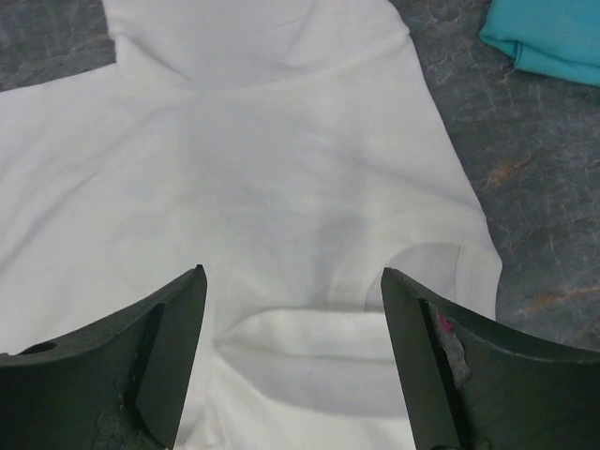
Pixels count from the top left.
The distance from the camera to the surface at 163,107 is 29 centimetres.
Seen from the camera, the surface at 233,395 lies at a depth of 28 centimetres.
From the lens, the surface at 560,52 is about 26 centimetres away.
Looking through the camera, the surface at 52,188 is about 29 centimetres away.
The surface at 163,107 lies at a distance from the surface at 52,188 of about 11 centimetres.
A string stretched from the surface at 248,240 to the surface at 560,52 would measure 26 centimetres.
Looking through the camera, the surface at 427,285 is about 28 centimetres away.
